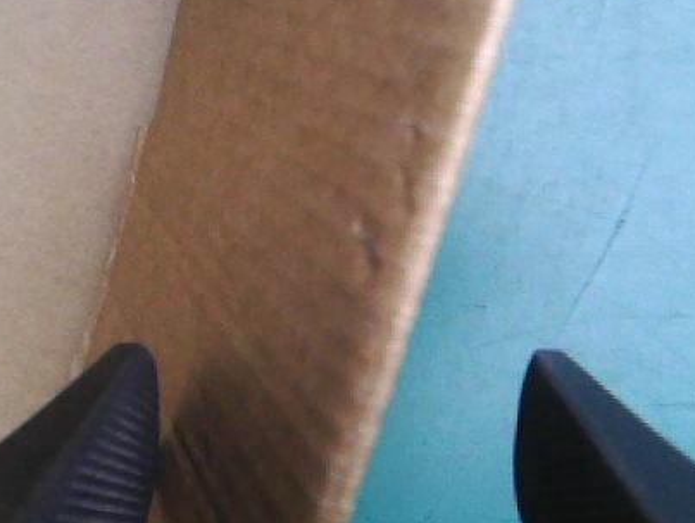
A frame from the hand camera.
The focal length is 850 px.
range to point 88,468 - 3.7 in
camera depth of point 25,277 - 7.6 in
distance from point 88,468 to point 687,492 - 2.4 in
